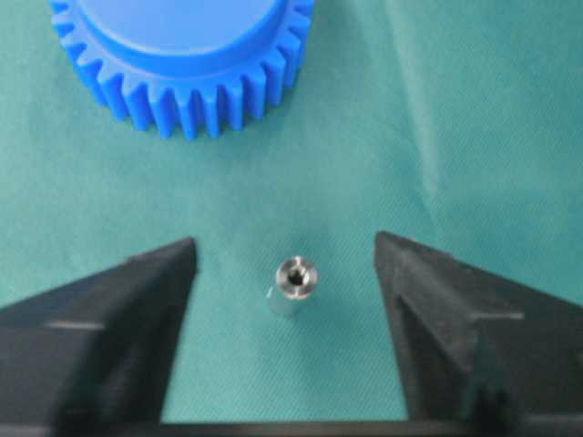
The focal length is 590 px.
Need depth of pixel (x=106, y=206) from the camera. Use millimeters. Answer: 204
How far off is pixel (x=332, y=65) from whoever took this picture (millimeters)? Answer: 227
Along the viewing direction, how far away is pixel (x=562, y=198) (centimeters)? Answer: 21.5
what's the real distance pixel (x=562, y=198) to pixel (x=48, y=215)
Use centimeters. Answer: 18.2
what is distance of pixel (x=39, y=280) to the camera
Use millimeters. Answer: 193
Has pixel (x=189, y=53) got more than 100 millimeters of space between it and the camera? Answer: yes
